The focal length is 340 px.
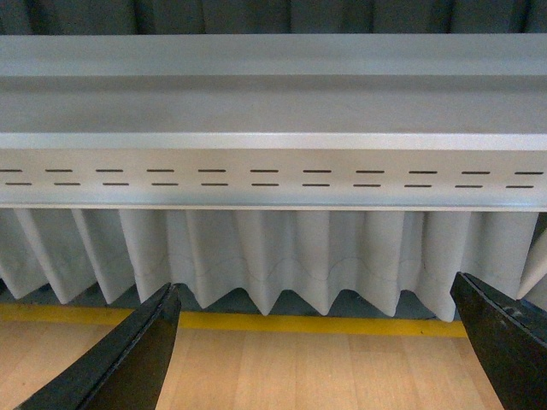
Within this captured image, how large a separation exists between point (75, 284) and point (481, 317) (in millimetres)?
888

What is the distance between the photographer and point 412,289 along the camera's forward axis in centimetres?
76.4

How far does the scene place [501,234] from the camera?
65.6cm

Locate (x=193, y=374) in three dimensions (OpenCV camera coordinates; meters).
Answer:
(-0.165, 0.340, 0.695)

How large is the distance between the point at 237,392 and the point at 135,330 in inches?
26.54

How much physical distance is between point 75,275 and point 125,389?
851mm

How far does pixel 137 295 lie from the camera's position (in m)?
0.847

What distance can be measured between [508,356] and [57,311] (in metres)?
0.976

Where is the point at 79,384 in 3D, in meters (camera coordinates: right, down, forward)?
(-0.036, 0.032, 0.062)

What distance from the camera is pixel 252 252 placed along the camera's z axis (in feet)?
2.298

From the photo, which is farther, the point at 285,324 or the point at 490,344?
the point at 285,324

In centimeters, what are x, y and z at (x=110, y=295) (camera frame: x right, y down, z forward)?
(-37.9, 20.0, 78.6)

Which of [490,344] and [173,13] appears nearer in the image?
[490,344]

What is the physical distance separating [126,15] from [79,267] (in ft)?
1.864

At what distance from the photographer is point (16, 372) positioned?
27.73 inches

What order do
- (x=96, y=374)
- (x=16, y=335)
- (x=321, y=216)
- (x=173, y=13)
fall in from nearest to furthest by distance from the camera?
1. (x=96, y=374)
2. (x=173, y=13)
3. (x=321, y=216)
4. (x=16, y=335)

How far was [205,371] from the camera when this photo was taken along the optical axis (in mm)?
701

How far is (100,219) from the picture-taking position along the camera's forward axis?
30.95 inches

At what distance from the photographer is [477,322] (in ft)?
0.286

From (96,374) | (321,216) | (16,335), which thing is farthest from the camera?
(16,335)

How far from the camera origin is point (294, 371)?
703mm

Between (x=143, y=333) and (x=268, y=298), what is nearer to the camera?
(x=143, y=333)

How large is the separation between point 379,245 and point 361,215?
0.287 feet
